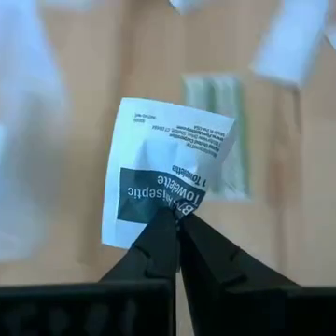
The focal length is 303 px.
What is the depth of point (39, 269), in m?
0.180
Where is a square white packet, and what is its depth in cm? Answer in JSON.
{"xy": [164, 168], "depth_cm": 10.4}
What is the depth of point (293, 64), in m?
0.215
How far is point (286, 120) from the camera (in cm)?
20.1
